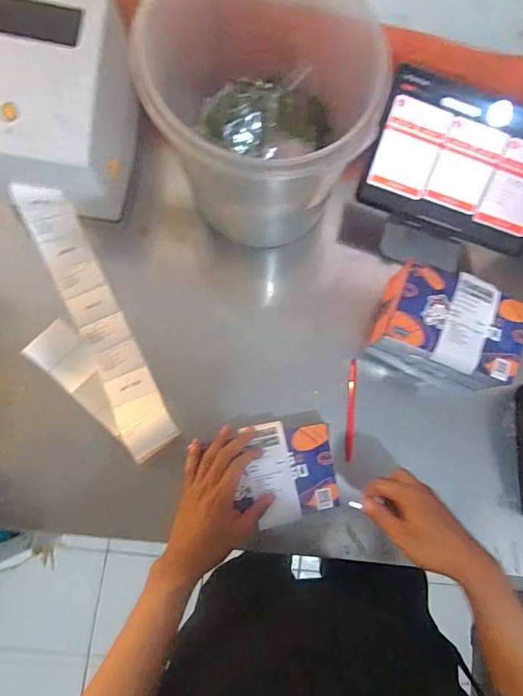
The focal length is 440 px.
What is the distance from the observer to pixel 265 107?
0.646 meters

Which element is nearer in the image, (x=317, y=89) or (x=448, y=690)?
(x=448, y=690)

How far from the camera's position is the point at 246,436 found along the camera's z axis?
1.831 feet

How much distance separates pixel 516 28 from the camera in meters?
0.532

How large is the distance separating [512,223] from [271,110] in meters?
0.361

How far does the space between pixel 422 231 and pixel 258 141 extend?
0.258 meters

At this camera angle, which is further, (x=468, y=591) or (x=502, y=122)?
(x=502, y=122)

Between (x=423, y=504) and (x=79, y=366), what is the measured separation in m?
0.474

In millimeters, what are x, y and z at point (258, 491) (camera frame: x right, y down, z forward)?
(1, 188, 541)

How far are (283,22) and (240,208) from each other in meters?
0.213

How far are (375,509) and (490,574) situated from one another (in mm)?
130

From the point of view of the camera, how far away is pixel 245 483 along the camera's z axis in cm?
55.0

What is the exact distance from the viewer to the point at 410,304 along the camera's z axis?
1.799 feet

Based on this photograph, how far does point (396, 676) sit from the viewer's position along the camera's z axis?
47.0 centimetres

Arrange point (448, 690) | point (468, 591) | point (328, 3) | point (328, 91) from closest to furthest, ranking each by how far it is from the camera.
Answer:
point (468, 591) < point (448, 690) < point (328, 3) < point (328, 91)

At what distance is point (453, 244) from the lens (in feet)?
2.114

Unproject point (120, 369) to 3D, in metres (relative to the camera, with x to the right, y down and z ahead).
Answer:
(-0.186, 0.038, 0.623)

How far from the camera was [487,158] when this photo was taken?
22.36 inches

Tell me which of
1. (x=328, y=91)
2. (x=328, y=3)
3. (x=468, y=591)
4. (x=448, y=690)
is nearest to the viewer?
(x=468, y=591)

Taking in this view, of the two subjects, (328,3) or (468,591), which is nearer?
(468,591)

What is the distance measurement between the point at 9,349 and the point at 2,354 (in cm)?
1.0

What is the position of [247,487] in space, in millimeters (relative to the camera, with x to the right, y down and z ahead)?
(-14, 185, 548)

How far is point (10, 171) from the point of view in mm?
597
